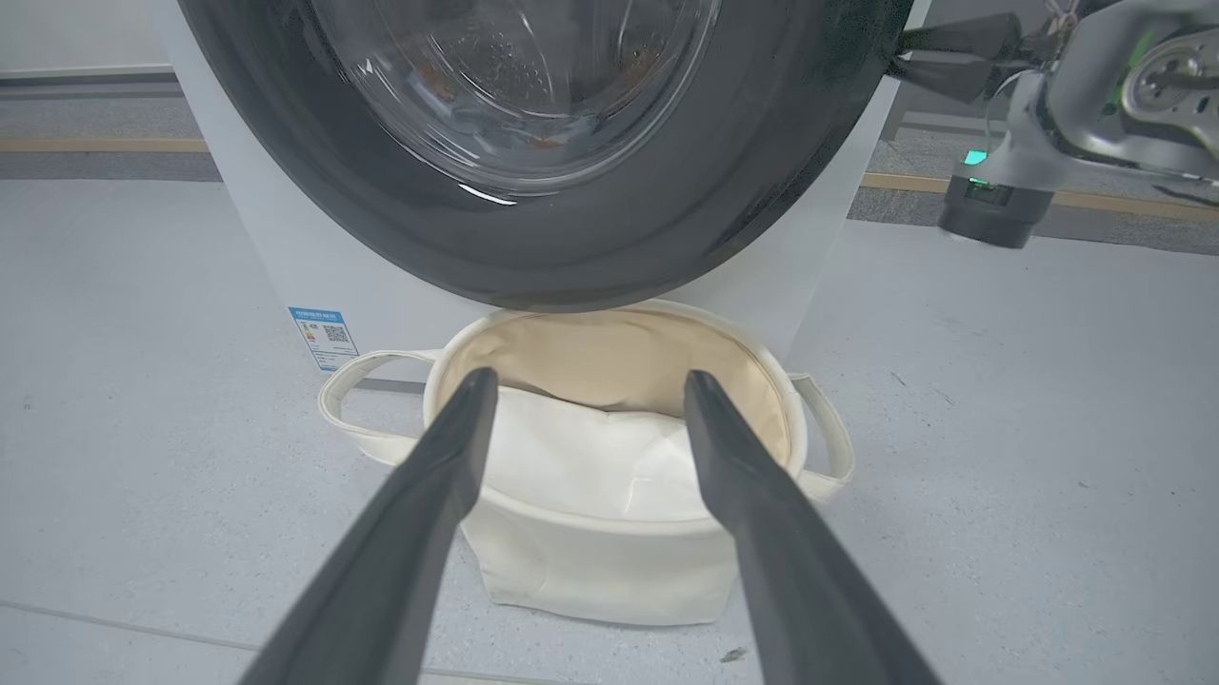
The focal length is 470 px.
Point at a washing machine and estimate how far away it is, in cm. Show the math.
Pixel: (544, 155)
Endpoints: (227, 185), (857, 185)
Apparent size = 857 − 227 = 630 px
Actual size ≈ 59.4 cm
Depth = focal length × actual size ÷ apparent size = 470 × 59.4 ÷ 630 = 44.3 cm
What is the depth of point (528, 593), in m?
0.39
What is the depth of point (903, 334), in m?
0.78
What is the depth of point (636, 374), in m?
0.51
